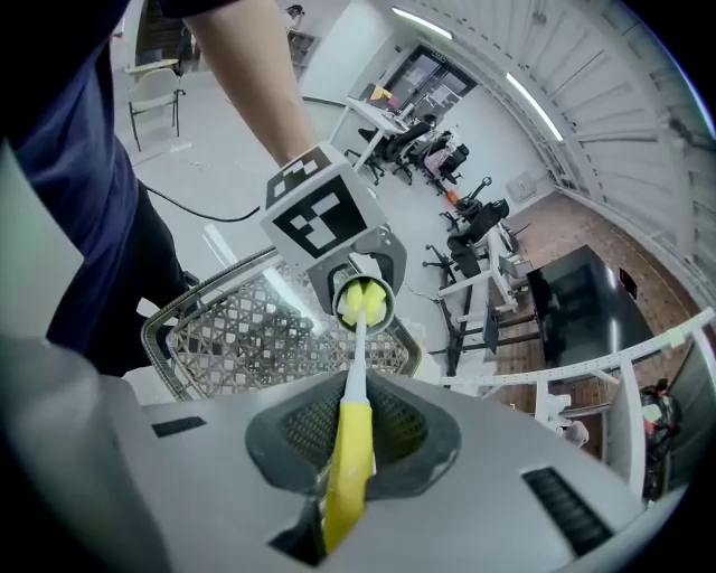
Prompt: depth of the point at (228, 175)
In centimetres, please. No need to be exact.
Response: 124 centimetres

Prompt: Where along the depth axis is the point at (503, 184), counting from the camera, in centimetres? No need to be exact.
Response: 282 centimetres

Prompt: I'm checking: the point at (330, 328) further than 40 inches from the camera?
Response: no

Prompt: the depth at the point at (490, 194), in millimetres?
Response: 3135 millimetres

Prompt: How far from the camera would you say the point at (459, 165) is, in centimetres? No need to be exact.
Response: 299 centimetres

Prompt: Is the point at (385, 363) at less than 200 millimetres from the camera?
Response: no

